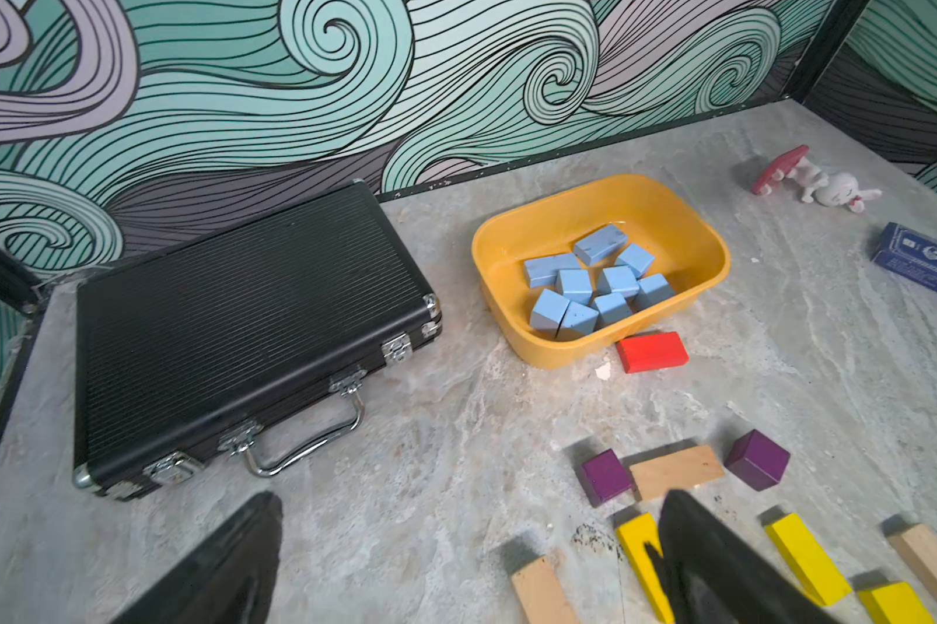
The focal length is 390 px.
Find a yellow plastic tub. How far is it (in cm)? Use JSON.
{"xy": [541, 228], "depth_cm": 46.8}
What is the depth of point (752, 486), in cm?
32.6
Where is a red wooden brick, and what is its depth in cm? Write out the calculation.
Location: (649, 353)
Endpoints: (619, 357), (684, 347)
Size in pixels = sqrt((684 - 619)^2 + (357 - 347)^2) = 66 px
Physical size ≈ 6.5 cm
Distance = focal length * physical size / size in pixels = 390 * 6.5 / 66 = 38.4 cm
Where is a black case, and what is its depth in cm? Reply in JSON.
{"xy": [249, 321], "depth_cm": 35.4}
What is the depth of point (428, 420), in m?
0.365
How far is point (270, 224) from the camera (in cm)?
42.3
